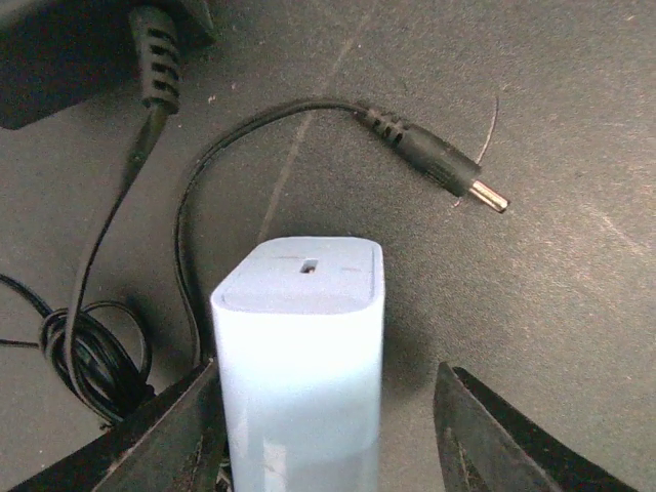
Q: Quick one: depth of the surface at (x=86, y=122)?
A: 9.3 centimetres.
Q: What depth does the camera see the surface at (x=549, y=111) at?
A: 8.4 centimetres.
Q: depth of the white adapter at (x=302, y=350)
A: 5.7 centimetres.
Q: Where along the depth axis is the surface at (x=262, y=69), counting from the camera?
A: 8.7 centimetres.
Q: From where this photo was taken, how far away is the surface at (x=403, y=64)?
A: 8.4 centimetres.
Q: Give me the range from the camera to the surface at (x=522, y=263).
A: 9.4 centimetres.
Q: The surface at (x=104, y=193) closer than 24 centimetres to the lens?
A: Yes.
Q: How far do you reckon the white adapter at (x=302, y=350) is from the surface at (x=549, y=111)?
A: 7.2 centimetres.
